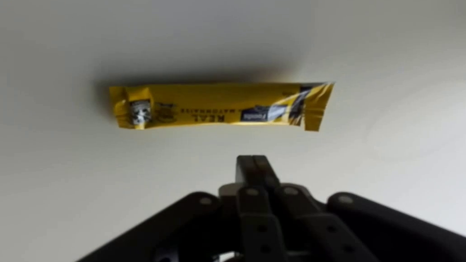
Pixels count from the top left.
To grasp the yellow sachet at (x=237, y=103), the gripper must open about 20 millimetres.
The maximum extent of the yellow sachet at (x=237, y=103) is roughly 107 millimetres.
In this image, the depth of the yellow sachet at (x=237, y=103) is roughly 161 millimetres.
